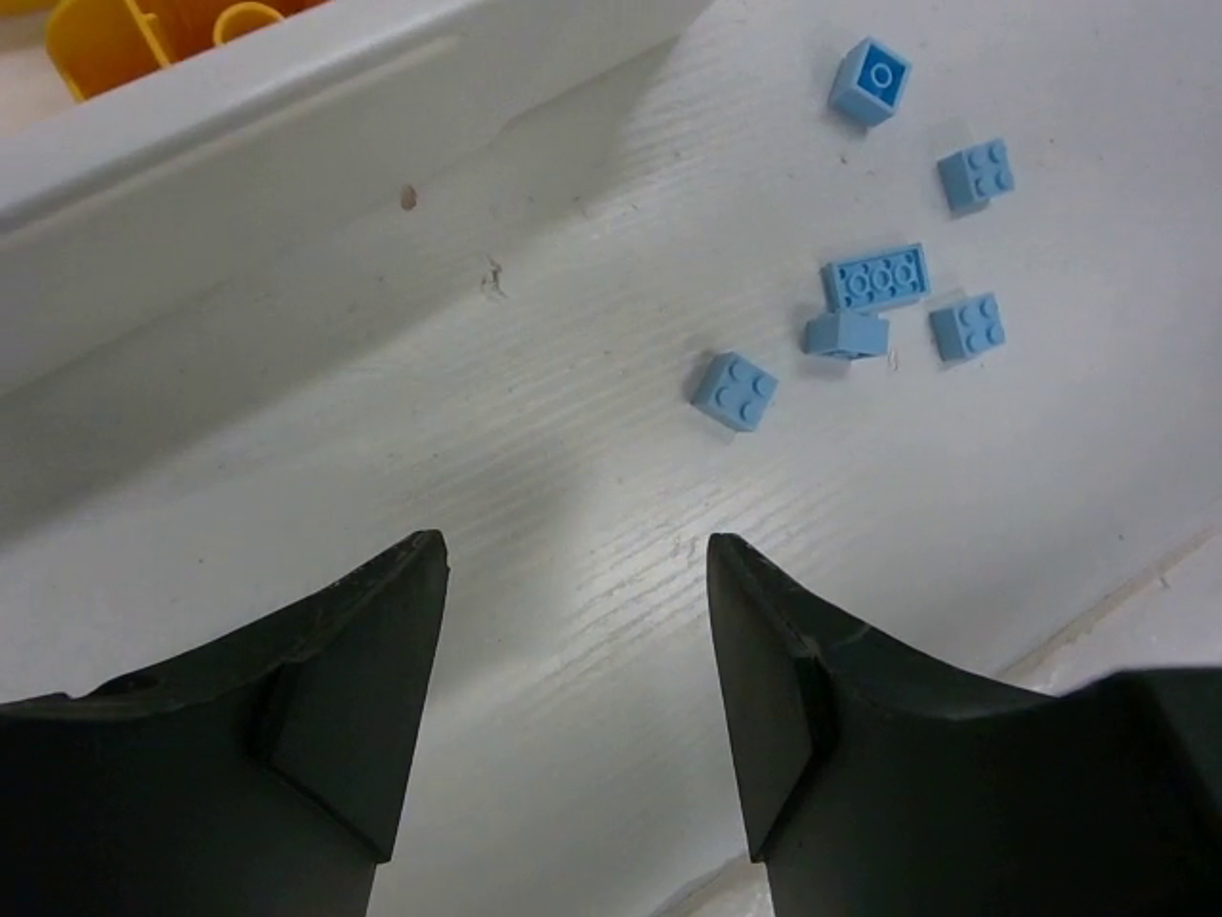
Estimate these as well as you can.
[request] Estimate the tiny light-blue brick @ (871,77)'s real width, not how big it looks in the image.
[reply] 0.7 inches
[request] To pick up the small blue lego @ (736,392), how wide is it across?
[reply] 0.7 inches
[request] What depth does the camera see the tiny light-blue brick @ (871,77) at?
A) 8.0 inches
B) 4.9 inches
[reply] A)
